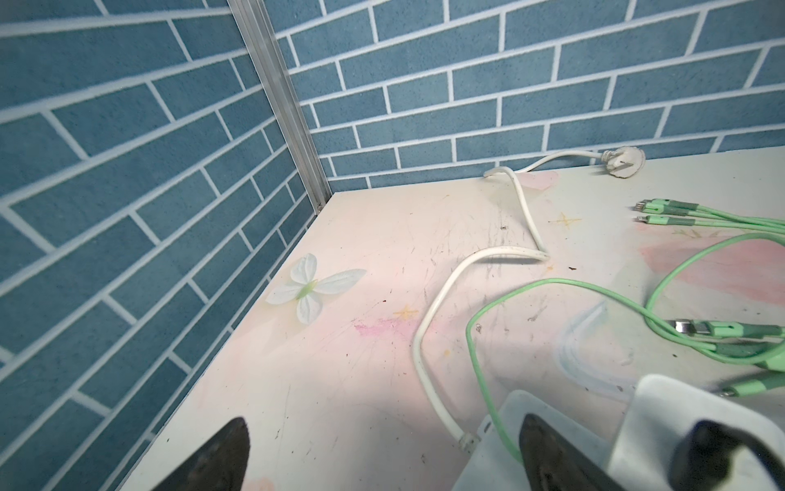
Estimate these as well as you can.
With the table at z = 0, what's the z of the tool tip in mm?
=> I'd estimate 101 mm.
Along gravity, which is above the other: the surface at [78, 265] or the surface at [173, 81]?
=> It's the surface at [173, 81].
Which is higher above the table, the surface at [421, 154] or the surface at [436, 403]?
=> The surface at [421, 154] is higher.
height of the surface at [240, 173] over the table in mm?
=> Its height is 98 mm.
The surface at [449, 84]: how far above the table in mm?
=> It's 114 mm up.
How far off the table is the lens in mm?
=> It's 197 mm up.
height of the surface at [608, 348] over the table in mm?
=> Its height is 0 mm.
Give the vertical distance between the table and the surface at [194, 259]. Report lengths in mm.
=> Its height is 57 mm.
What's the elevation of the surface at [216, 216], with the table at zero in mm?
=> It's 77 mm up.
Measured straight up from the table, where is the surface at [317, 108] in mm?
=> Its height is 122 mm.
